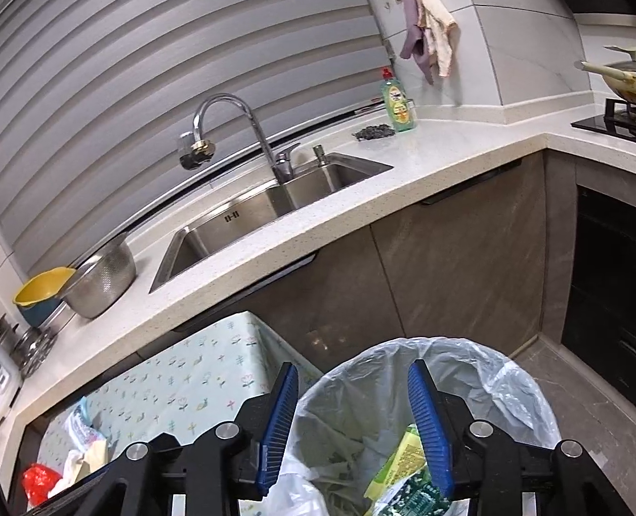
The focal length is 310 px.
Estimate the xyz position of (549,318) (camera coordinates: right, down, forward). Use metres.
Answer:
(0.781, 0.187, 0.838)

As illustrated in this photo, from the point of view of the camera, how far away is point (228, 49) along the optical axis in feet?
2.812

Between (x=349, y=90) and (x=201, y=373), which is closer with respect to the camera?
(x=201, y=373)

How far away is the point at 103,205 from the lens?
928 mm

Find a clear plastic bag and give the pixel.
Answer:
(518, 399)

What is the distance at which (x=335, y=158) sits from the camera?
3.059 feet

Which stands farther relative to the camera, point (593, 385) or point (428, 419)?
point (593, 385)

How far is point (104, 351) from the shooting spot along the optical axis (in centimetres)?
48.1

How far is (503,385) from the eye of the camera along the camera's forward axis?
0.235 meters

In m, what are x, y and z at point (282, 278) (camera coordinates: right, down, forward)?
(-0.062, 0.035, 0.548)

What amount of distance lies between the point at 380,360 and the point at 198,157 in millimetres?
614

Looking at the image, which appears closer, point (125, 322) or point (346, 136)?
point (125, 322)

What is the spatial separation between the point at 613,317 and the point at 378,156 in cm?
78.3

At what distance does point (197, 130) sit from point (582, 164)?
898mm

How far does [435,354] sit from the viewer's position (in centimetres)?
29.9

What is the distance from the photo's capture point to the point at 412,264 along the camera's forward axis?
2.024ft

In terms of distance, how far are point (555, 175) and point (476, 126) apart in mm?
262

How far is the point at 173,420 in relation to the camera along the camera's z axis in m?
0.351
